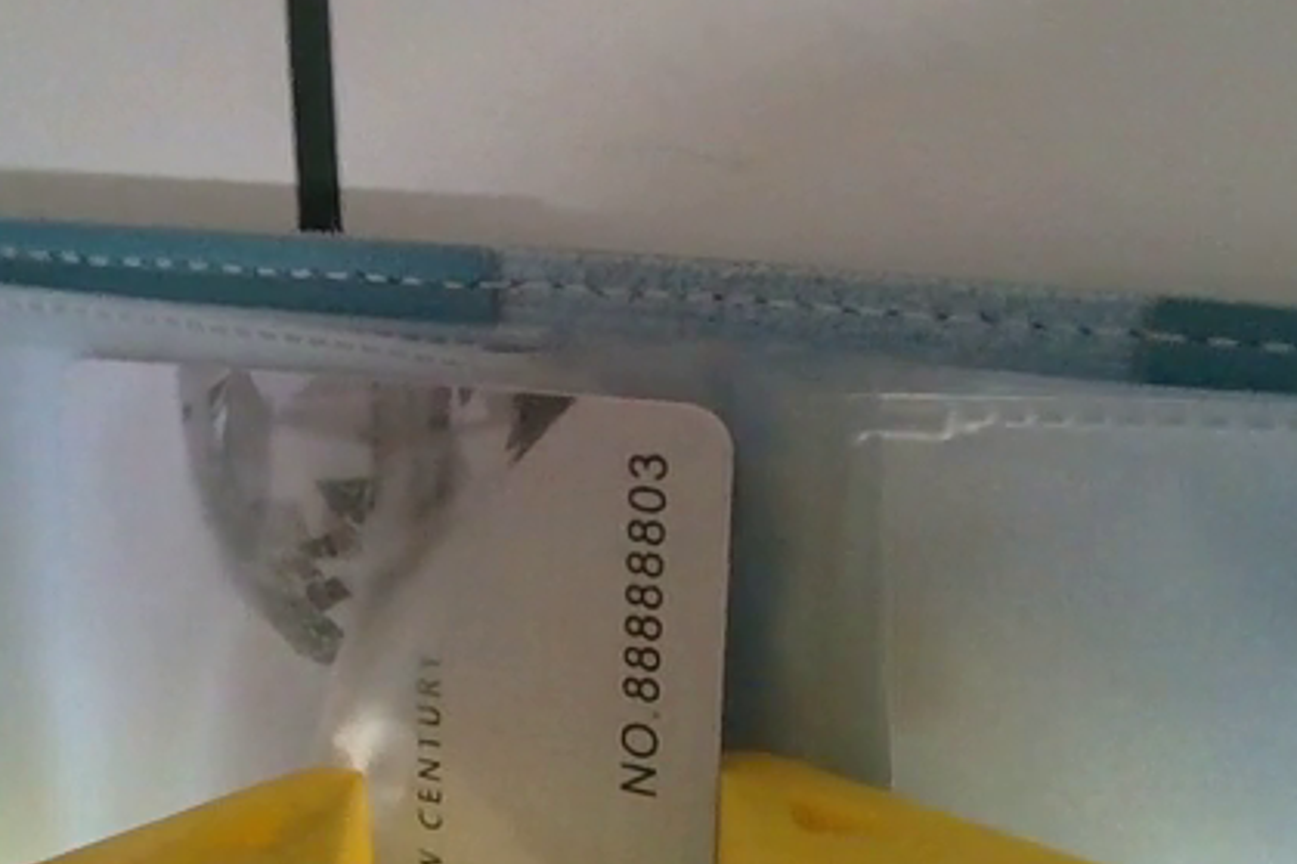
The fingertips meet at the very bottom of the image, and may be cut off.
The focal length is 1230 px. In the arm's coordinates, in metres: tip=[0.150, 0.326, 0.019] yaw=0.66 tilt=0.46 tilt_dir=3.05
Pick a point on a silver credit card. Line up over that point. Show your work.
Silver credit card: at (530, 555)
Going straight down, the gripper lands at: (524, 829)
Offset right in the image ≈ 0.002 m
Offset up in the image ≈ 0.022 m
Image right, in the arm's axes = (cos(yaw), sin(yaw)) = (cos(0.66), sin(0.66)) = (0.790, 0.613)
Image up, in the arm's axes = (-sin(yaw), cos(yaw)) = (-0.613, 0.790)
Move = offset right × image right + offset up × image up = 0.002 × (0.790, 0.613) + 0.022 × (-0.613, 0.790) = (-0.012, 0.019) m
Target = tip + move = (0.150, 0.326) + (-0.012, 0.019) = (0.138, 0.345) m
Distance to move = √((-0.012)² + 0.019²) = 0.022 m
Lined up already (within 0.02 m)? 0.022 ≥ 0.02, so no
